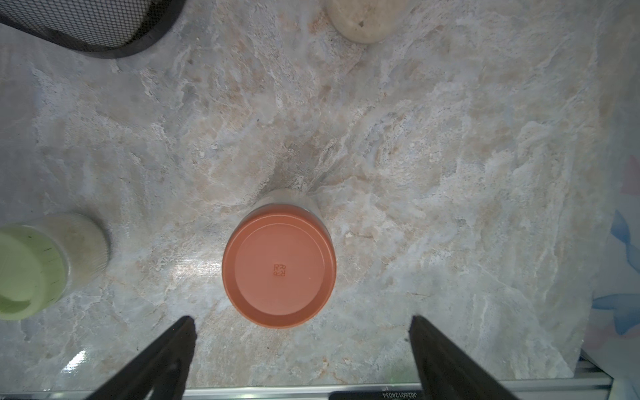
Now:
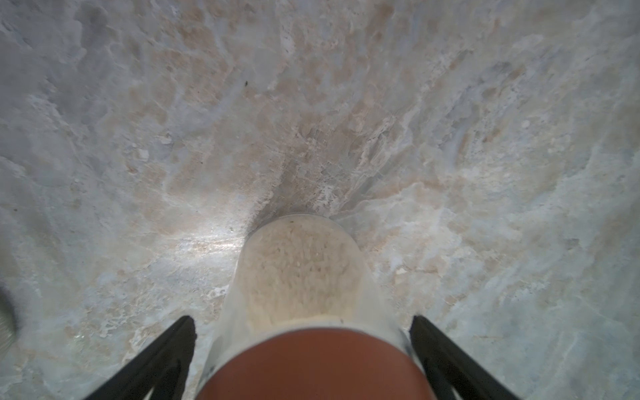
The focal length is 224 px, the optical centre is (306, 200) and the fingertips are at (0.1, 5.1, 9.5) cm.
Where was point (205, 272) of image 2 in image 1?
[226, 227]
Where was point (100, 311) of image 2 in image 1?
[160, 250]
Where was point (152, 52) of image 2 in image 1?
[213, 104]
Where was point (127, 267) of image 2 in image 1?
[181, 220]
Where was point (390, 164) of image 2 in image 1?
[336, 165]
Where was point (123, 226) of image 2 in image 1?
[183, 195]
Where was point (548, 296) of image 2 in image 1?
[455, 262]
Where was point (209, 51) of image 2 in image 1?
[241, 105]
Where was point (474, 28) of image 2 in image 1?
[373, 96]
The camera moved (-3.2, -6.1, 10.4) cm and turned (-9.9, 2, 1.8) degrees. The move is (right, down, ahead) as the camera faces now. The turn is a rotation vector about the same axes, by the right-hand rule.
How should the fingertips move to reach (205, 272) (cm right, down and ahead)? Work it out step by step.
Match in image 1: (226, 227)
Lens distortion: small
With the camera's turn undone = (226, 227) rotated by (9.9, -2, -1.8) degrees = (218, 191)
Parallax in y = 191 − 272 = -81 px
Pixels from centre = 191 − 200 = -9 px
Depth = (focal length × move down − pixels from centre × move ahead) / parallax = (224 × (-6.1) − (-9) × 10.4) / (-81) = (-1366.4 − (-93.6)) / (-81) = -1272.8 / (-81) = 15.7 cm
Right of the camera ≈ -7.1 cm
Down from the camera ≈ 4.7 cm
From the fingertips = (right, down, depth) − fingertips = (-7.1, 4.7, 15.7) − (0.1, 5.1, 9.5) = (-7.2, -0.4, 6.2) cm
If I closed now, would that point be between the fingertips? no
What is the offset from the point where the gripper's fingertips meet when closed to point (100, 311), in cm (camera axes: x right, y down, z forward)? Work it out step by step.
Match in image 1: (160, 250)
Lens distortion: small
With the camera's turn undone = (160, 250) rotated by (9.9, -2, -1.8) degrees = (154, 216)
Parallax in y = 216 − 311 = -95 px
Pixels from centre = 216 − 200 = 16 px
Depth = (focal length × move down − pixels from centre × move ahead) / parallax = (224 × (-6.1) − 16 × 10.4) / (-95) = (-1366.4 − 166.4) / (-95) = -1532.8 / (-95) = 16.1 cm
Right of the camera ≈ -14.7 cm
Down from the camera ≈ 7.5 cm
From the fingertips = (right, down, depth) − fingertips = (-14.7, 7.5, 16.1) − (0.1, 5.1, 9.5) = (-14.8, 2.4, 6.6) cm
If I closed now, would that point be between the fingertips? no
